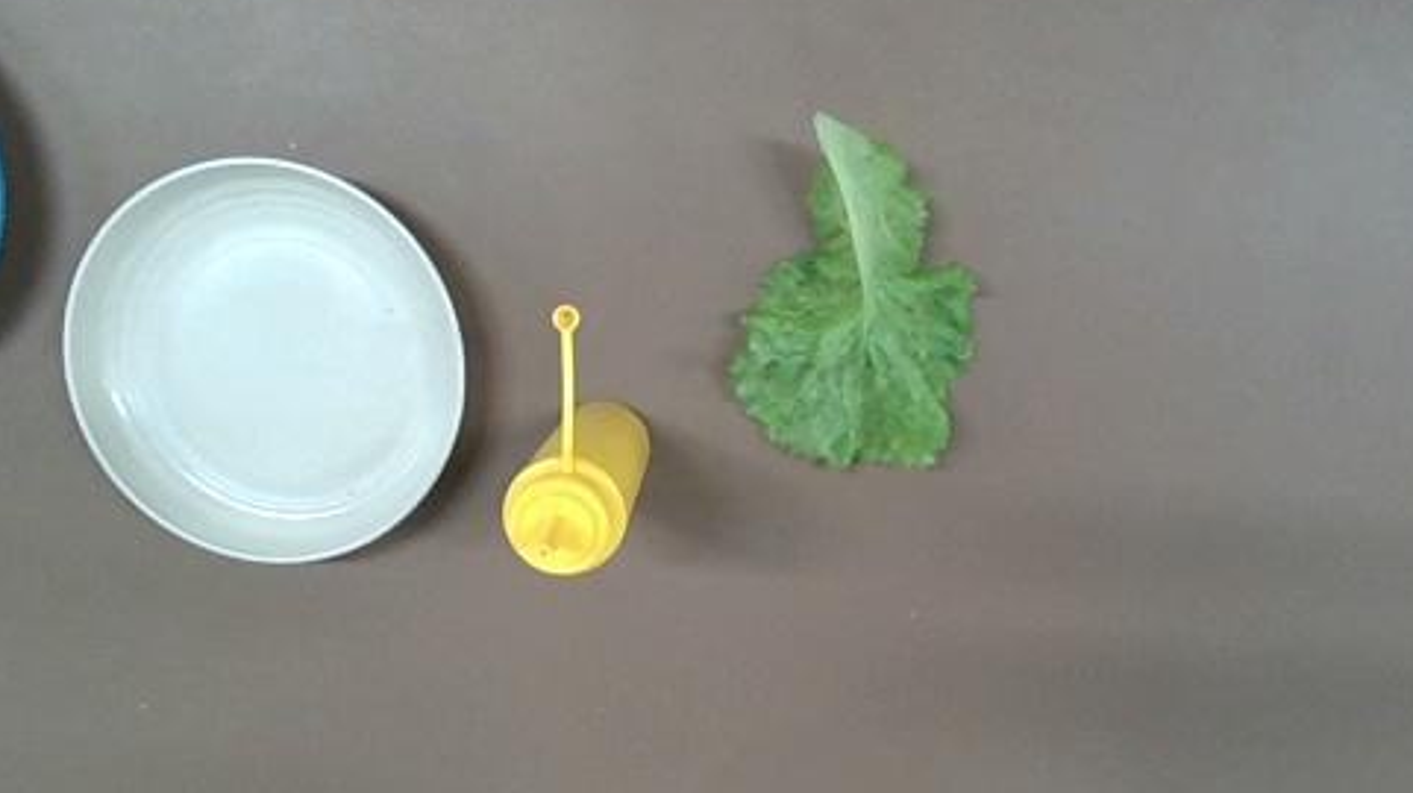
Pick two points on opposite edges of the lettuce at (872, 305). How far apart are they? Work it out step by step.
Actual size ≈ 14.0 cm
Edges: (815, 460), (916, 187)
Size in pixels = sqrt((916 - 815)^2 + (460 - 187)^2) = 291 px
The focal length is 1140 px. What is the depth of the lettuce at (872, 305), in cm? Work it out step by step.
Depth = focal length * actual size / size in pixels = 1140 * 14.0 / 291 = 54.8 cm
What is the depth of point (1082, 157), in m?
0.547
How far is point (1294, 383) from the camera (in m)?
0.565
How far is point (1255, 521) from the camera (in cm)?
57.8
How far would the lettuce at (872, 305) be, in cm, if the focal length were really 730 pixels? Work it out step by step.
Depth = focal length * actual size / size in pixels = 730 * 14.0 / 291 = 35.1 cm
